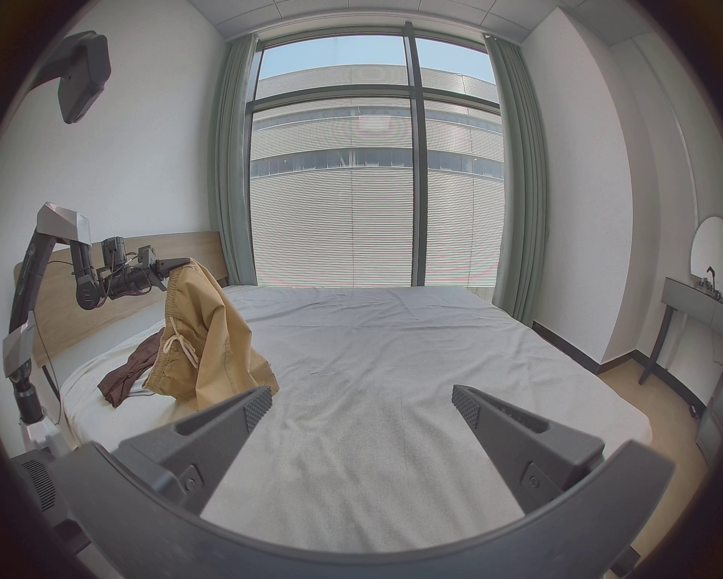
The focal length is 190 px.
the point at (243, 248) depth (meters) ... 1.42
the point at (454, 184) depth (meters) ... 1.32
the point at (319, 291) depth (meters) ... 1.35
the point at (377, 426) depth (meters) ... 0.36
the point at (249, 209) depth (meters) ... 1.48
